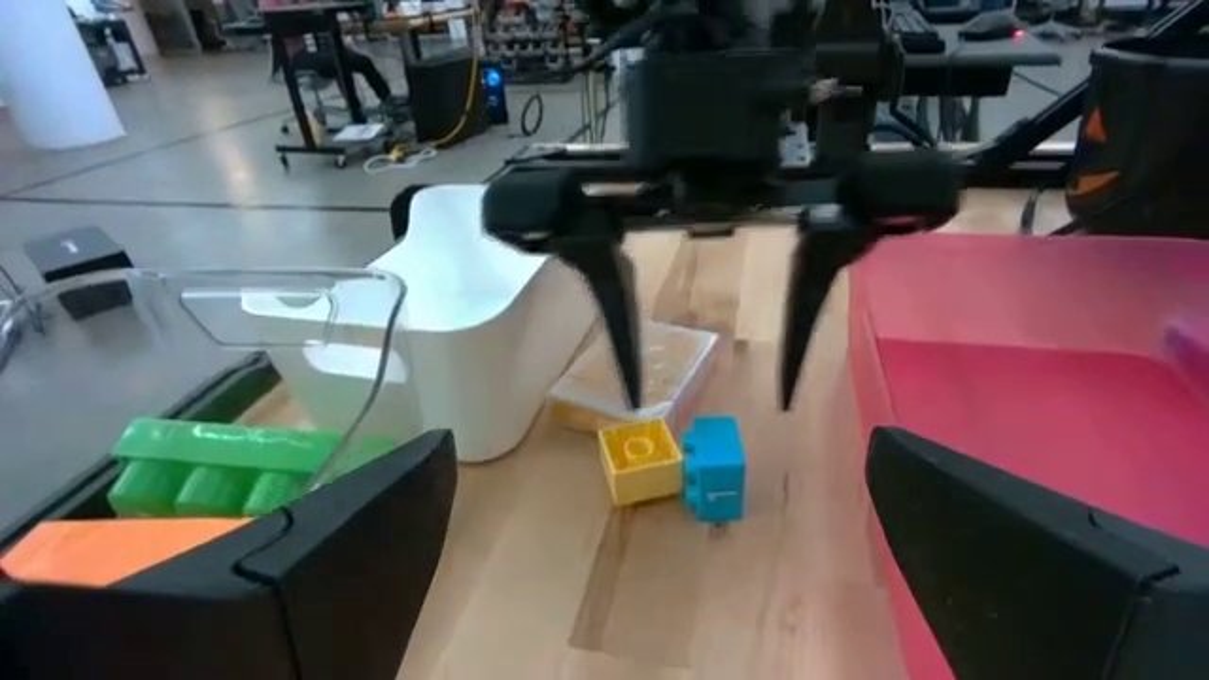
1. the yellow brick near 639,452 how wide
Use cm.
~3.4 cm
